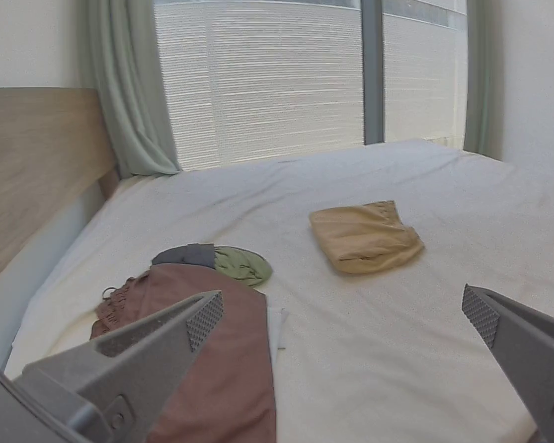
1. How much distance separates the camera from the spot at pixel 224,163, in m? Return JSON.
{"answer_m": 1.513}
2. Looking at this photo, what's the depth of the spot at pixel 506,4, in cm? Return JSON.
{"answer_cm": 96.8}
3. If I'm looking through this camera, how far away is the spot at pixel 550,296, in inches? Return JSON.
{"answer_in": 13.0}
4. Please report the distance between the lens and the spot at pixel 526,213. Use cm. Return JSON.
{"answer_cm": 57.2}
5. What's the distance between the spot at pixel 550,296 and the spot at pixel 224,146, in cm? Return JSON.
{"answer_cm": 153.6}
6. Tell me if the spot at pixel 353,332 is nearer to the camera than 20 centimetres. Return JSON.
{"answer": false}
